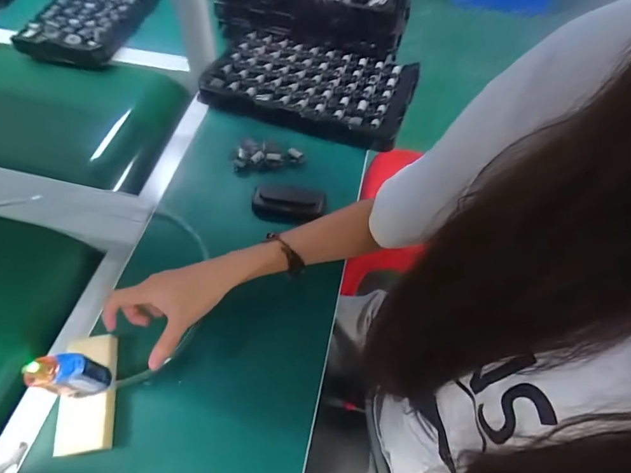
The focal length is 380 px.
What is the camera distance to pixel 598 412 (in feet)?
0.670

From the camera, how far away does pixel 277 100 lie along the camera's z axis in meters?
0.648

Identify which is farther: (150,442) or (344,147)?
(344,147)

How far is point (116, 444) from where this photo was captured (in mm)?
395

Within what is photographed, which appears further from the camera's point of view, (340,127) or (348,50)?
(348,50)

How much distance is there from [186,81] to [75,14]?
313 millimetres

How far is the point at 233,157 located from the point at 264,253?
0.773ft

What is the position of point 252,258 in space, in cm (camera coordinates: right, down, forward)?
(-7.3, 2.5, 42.3)

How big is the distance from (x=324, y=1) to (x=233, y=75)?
208 millimetres

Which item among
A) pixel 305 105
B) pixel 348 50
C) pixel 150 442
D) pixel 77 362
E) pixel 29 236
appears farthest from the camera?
pixel 348 50

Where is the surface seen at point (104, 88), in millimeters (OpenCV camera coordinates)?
(-430, -301, 726)

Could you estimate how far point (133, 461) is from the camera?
39.3 cm

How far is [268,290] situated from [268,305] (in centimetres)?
2.0

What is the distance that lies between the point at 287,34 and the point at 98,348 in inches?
25.39

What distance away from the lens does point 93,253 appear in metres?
0.555

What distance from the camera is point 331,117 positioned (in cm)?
62.8

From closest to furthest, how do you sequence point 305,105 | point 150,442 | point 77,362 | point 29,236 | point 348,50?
point 77,362, point 150,442, point 29,236, point 305,105, point 348,50

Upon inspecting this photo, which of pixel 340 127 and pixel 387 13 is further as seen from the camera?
pixel 387 13

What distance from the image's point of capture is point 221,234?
1.728 feet

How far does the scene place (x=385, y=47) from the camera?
714 mm

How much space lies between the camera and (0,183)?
21.43 inches

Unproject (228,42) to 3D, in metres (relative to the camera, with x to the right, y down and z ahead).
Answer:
(-0.177, -0.390, 0.742)

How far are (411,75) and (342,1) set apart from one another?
18.5cm
